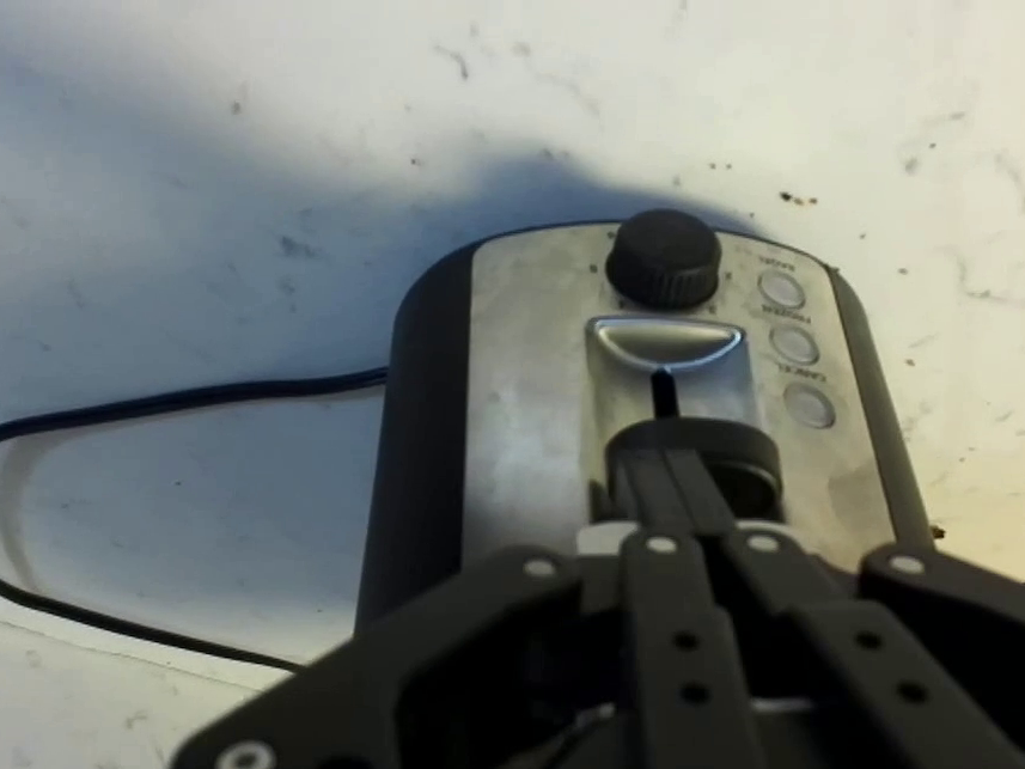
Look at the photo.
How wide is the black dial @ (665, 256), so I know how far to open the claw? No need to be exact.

3 cm

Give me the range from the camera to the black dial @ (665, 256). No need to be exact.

22 cm

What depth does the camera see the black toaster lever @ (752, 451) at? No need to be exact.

18 cm

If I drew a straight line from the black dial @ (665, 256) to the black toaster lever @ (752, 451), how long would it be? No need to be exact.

6 cm

